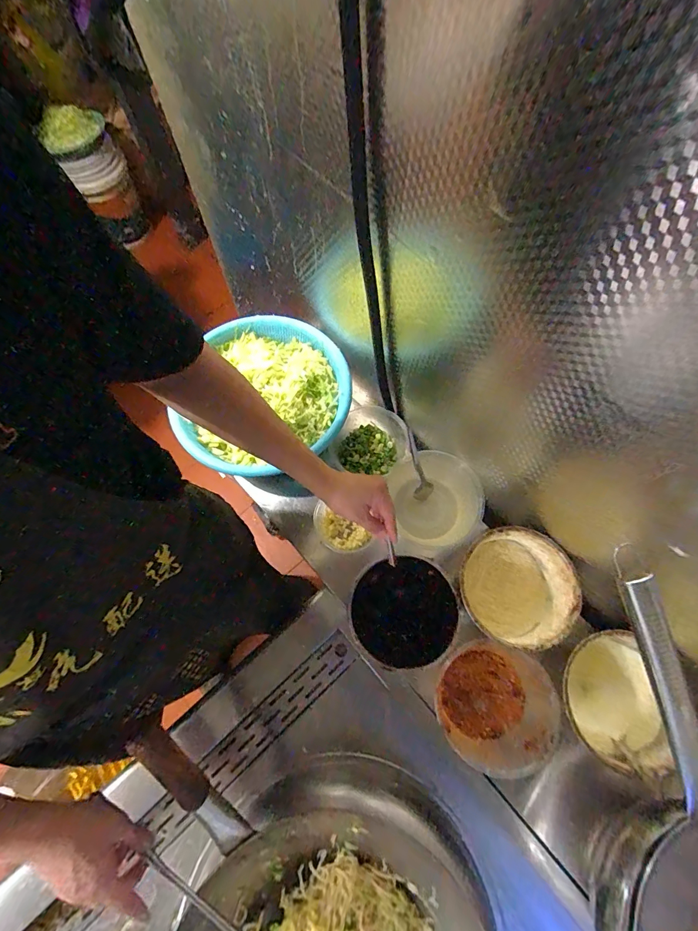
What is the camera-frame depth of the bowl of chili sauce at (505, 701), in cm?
58.7
